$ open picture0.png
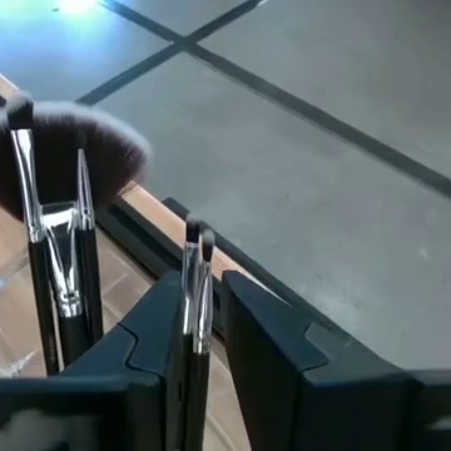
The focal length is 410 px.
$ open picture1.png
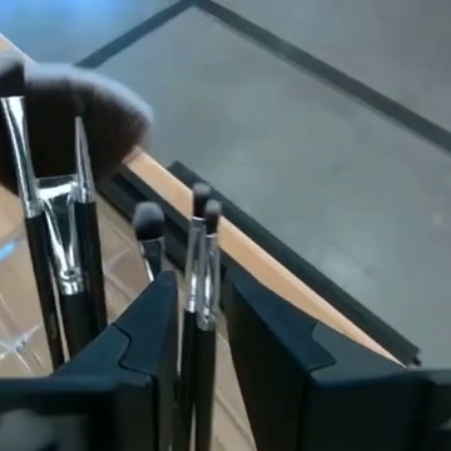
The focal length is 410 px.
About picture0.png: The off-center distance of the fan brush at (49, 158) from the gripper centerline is 5 cm to the left.
